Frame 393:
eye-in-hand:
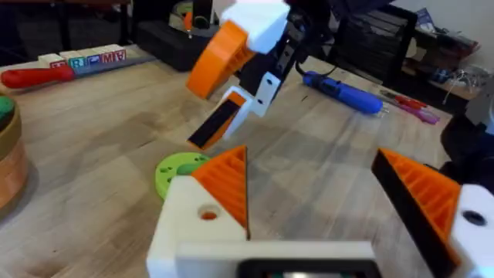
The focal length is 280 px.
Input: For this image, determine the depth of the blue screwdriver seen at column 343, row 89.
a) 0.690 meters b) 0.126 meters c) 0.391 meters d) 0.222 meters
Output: a
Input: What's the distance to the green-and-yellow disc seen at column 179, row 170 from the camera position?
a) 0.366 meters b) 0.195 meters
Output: a
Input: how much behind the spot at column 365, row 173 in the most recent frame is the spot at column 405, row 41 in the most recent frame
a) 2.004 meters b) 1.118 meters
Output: b
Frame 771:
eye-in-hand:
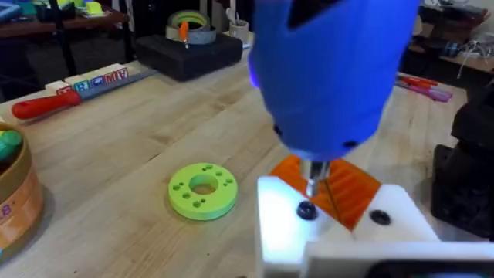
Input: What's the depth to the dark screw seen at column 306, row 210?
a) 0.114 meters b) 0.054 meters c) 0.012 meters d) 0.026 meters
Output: a
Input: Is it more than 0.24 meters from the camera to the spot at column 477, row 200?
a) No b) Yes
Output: b
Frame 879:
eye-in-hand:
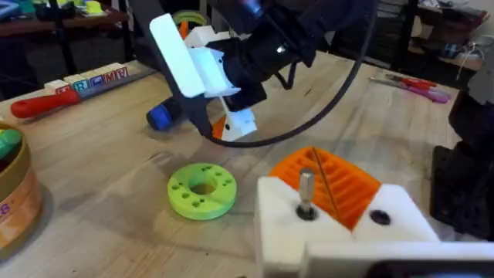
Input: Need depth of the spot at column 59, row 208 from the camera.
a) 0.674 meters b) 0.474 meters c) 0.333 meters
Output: c
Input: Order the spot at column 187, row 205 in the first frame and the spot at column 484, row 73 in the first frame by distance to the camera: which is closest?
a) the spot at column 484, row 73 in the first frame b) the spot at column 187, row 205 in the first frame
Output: b
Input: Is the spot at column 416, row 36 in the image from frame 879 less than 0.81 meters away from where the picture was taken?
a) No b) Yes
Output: a
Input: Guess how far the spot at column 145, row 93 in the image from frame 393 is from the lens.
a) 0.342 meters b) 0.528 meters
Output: b
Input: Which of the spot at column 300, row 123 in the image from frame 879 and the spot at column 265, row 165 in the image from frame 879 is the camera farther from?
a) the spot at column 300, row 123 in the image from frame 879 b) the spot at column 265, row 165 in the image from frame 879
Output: a
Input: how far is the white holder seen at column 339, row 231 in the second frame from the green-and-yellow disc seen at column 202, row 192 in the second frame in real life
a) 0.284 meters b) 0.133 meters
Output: a
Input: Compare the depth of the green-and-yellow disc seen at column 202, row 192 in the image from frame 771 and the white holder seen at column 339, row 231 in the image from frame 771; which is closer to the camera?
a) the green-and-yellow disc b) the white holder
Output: b
